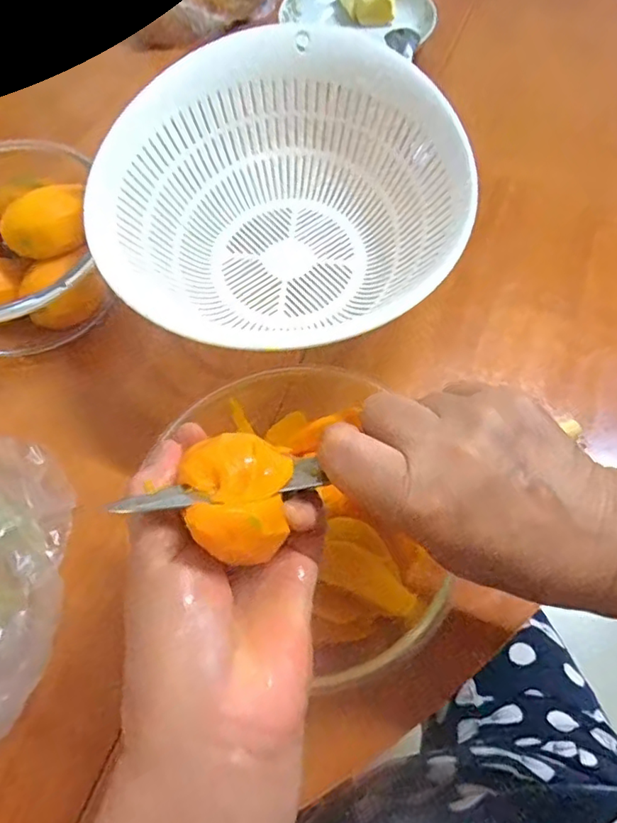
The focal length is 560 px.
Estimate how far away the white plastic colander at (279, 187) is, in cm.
40.8
